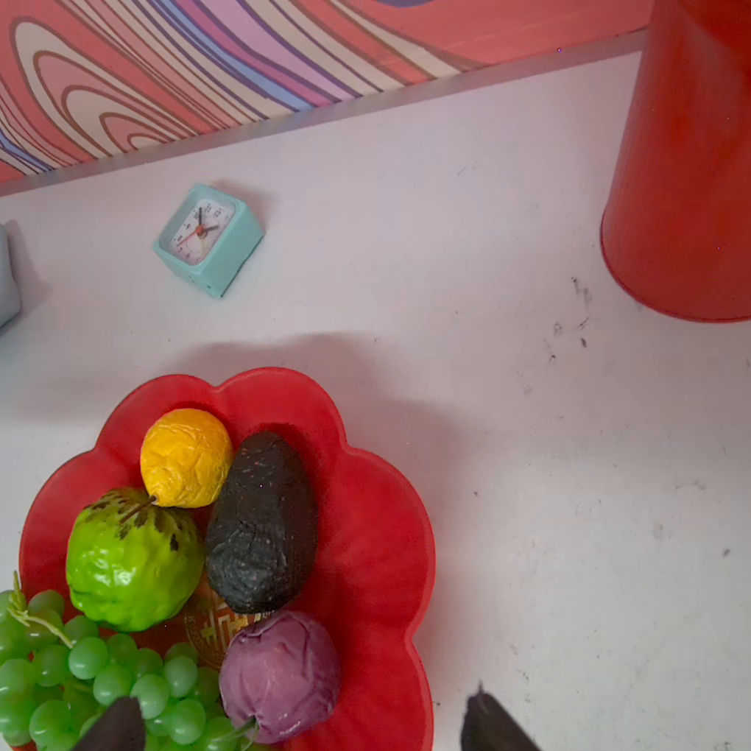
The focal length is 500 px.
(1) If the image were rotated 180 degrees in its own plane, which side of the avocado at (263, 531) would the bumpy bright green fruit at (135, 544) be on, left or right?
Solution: right
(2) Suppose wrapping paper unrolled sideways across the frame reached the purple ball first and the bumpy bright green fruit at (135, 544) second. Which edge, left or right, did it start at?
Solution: right
